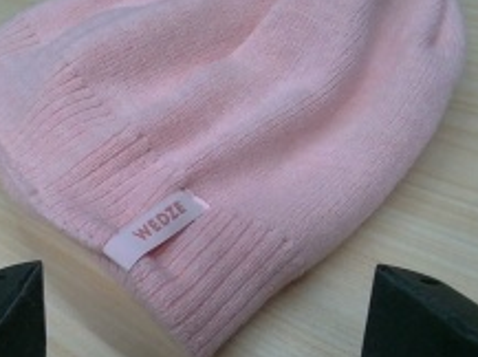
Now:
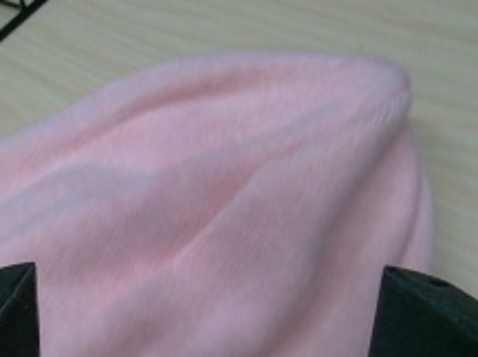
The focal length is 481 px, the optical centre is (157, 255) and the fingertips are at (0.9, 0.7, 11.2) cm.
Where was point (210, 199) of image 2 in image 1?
[261, 0]
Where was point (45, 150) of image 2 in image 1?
[90, 3]
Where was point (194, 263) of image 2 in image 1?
[254, 51]
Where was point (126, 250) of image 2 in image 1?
[186, 48]
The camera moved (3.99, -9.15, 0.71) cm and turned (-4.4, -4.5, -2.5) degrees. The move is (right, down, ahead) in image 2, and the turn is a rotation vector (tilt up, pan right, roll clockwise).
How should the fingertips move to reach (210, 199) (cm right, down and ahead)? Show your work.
Match in image 1: (261, 0)
Lens distortion: small
Without the rotation = (261, 0) rotated by (4.4, 4.5, 2.5) degrees = (320, -50)
Shift in y = -50 − 199 = -249 px
Pixels from centre = -50 − 255 = -305 px
Depth = (focal length × move down − pixels from centre × move ahead) / shift = (481 × (-9.15) − (-305) × 0.71) / (-249) = (-4401.15 − (-216.55)) / (-249) = -4184.6 / (-249) = 16.8 cm
Right of the camera = (x − centre x) × depth / focal length = (210 − 157) × 16.8 / 481 = 1.9 cm
Down from the camera = (y − centre y) × depth / focal length = (199 − 255) × 16.8 / 481 = -2.0 cm
Offset = (right, down, depth) − fingertips = (1.9, -2.0, 16.8) − (0.9, 0.7, 11.2) = (1.0, -2.7, 5.6) cm
Between the fingers? no
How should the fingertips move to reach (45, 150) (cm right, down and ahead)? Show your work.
Match in image 1: (90, 3)
Lens distortion: small
Without the rotation = (90, 3) rotated by (4.4, 4.5, 2.5) degrees = (138, -46)
Shift in y = -46 − 150 = -196 px
Pixels from centre = -46 − 255 = -301 px
Depth = (focal length × move down − pixels from centre × move ahead) / shift = (481 × (-9.15) − (-301) × 0.71) / (-196) = (-4401.15 − (-213.71)) / (-196) = -4187.44 / (-196) = 21.4 cm
Right of the camera = (x − centre x) × depth / focal length = (45 − 157) × 21.4 / 481 = -5.0 cm
Down from the camera = (y − centre y) × depth / focal length = (150 − 255) × 21.4 / 481 = -4.7 cm
Offset = (right, down, depth) − fingertips = (-5.0, -4.7, 21.4) − (0.9, 0.7, 11.2) = (-5.9, -5.4, 10.2) cm
Between the fingers? no
